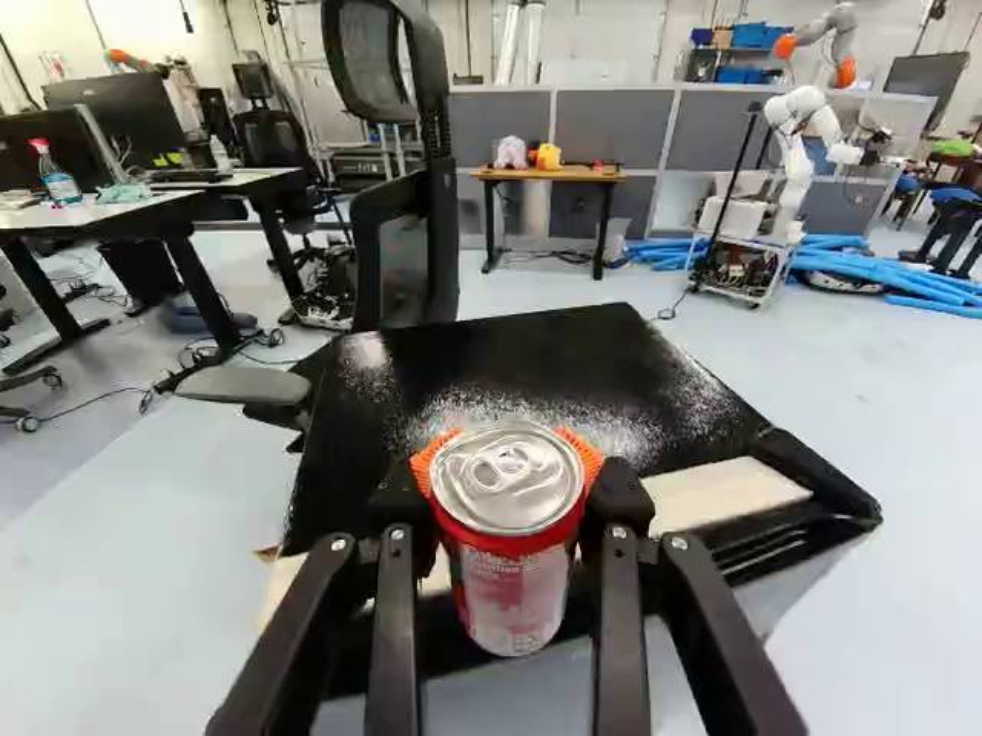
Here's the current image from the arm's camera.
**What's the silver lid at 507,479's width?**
Around 2.2 in, I'd say.

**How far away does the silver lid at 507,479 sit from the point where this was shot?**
The silver lid at 507,479 sits about 5.3 in away.

